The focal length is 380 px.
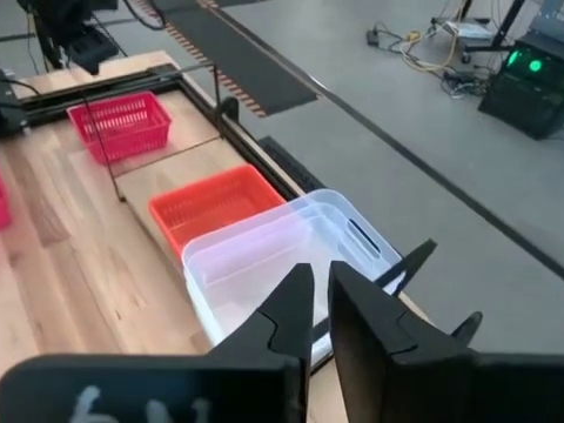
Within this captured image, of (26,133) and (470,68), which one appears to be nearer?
(26,133)

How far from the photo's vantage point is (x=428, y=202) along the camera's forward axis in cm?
194.3

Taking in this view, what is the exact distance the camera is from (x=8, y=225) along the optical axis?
563 mm

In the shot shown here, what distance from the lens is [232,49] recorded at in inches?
108.55

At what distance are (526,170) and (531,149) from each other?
25.1 cm

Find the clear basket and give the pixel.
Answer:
(279, 264)

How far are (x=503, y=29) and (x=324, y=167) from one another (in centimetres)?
213.4

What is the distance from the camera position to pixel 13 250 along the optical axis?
1.764ft

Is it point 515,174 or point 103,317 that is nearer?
point 103,317

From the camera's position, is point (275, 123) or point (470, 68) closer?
point (275, 123)

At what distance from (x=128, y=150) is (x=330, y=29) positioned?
3.055 m

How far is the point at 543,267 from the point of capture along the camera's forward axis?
1733 mm

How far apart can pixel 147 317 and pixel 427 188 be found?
1807mm

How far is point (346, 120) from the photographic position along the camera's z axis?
2372mm

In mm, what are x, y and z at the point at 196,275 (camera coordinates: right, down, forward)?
(-91, 68, 406)

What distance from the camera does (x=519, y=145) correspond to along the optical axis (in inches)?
94.03

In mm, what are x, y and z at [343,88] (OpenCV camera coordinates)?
(427, -848, 2625)

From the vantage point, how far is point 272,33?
310.4 cm
